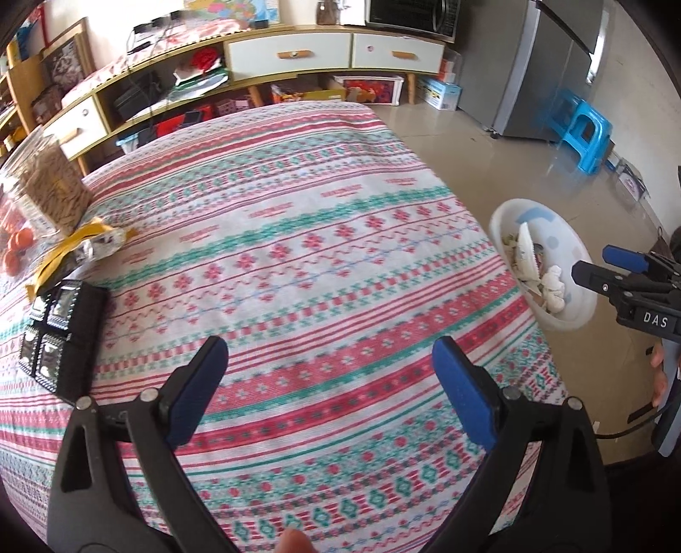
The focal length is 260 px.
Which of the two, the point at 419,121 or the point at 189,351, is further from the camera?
the point at 419,121

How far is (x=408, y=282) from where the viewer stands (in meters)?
0.19

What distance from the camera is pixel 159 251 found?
204 mm

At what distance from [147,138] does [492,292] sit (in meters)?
1.12

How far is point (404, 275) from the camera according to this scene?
19.5 centimetres

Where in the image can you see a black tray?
(60,336)

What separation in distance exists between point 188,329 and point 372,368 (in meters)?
0.13

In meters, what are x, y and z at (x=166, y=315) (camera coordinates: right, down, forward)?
(-0.126, 0.037, 0.172)

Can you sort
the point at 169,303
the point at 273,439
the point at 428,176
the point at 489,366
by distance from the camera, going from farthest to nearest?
1. the point at 428,176
2. the point at 169,303
3. the point at 489,366
4. the point at 273,439

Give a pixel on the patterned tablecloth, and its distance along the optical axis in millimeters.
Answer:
[298,255], 204 millimeters

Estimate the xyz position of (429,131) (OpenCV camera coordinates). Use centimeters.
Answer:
(42.8, -58.2, 95.1)

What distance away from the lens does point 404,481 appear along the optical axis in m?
0.11

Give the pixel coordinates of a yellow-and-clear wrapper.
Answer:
[81,247]

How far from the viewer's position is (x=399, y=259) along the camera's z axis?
202 millimetres

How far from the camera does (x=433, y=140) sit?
0.91 meters

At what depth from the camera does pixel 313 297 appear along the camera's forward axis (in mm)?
184

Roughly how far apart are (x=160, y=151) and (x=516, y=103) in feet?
4.38

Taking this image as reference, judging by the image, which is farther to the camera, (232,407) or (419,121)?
(419,121)

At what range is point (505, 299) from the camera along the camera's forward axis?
191mm

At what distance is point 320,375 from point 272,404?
0.04 metres
